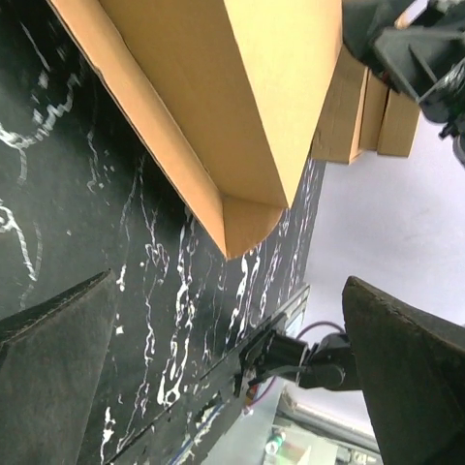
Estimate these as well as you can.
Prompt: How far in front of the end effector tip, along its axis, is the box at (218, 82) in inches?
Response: about 3.7 inches

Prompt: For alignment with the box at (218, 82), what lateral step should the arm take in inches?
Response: 0.2 inches to the left

